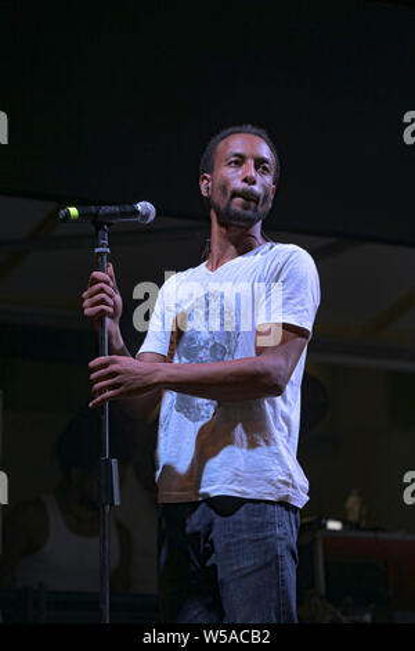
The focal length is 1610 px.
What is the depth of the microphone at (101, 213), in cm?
370.4
